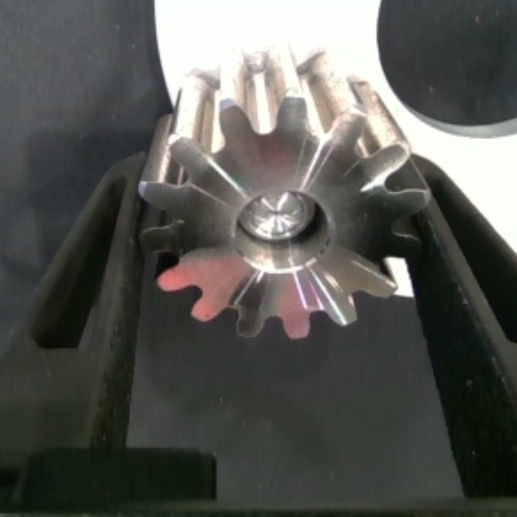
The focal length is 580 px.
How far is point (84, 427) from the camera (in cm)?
6.6
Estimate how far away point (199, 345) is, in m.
0.166
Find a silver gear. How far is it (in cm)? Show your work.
Location: (285, 208)
Edges: (141, 193), (427, 193)
Size in the image = 427 − 141 = 286 px
Actual size ≈ 4.9 cm
Distance from the camera = focal length × actual size / size in the image = 580 × 4.9 / 286 = 9.9 cm
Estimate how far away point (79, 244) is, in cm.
9.5
